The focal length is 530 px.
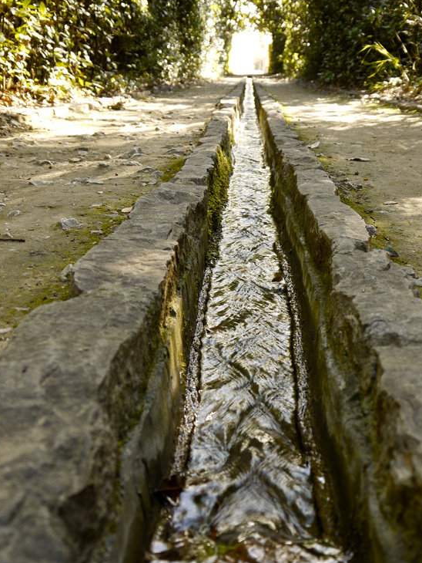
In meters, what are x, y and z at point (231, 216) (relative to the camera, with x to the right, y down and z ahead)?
(0.17, -0.52, 4.42)

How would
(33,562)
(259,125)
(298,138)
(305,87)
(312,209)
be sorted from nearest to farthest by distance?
(33,562) → (312,209) → (298,138) → (259,125) → (305,87)

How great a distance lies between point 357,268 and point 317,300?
375 mm

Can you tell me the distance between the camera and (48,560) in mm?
846

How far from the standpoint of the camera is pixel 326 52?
41.0ft

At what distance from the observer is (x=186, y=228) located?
272 cm

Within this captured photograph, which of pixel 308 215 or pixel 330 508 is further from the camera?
pixel 308 215

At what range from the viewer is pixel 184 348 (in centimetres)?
231

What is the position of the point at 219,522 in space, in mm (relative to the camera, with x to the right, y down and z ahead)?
(26, 713, 1507)

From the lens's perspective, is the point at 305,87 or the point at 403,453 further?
the point at 305,87

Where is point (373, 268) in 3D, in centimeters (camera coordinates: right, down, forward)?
(62, -5, 202)

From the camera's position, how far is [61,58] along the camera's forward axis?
709 centimetres

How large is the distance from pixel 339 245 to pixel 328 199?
0.86m

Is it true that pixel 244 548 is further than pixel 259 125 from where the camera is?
No

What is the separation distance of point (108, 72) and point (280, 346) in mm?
7955

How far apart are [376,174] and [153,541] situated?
140 inches

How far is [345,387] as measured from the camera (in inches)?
65.3

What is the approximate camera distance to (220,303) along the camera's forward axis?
2994 millimetres

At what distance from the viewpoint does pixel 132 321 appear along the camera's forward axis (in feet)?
5.14

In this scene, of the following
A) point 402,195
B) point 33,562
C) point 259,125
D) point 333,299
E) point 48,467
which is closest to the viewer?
point 33,562

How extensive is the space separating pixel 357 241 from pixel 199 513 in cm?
133

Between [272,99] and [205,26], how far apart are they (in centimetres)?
912

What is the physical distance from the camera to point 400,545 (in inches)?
41.6
